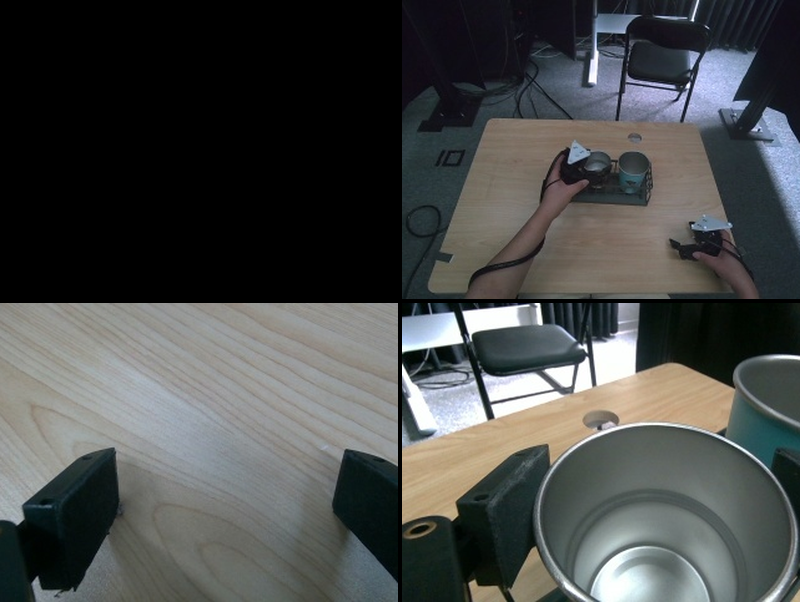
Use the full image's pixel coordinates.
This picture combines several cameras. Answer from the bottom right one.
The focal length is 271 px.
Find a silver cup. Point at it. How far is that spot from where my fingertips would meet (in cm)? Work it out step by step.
Where the fingertips would meet: at (657, 470), depth: about 11.4 cm
Silver cup: at (663, 509), depth: about 11.6 cm
Forward = object depth - fingertip depth = 11.6 - 11.4 = 0.2 cm
Right of the fingertips: about 0.3 cm
Down from the fingertips: about 1.7 cm
Total distance = sqrt(forward^2 + right^2 + down^2) = sqrt(0.2^2 + 0.3^2 + 1.7^2) = 1.7 cm
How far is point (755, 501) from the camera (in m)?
0.09
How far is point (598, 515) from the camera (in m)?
0.10
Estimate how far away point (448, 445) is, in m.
0.31
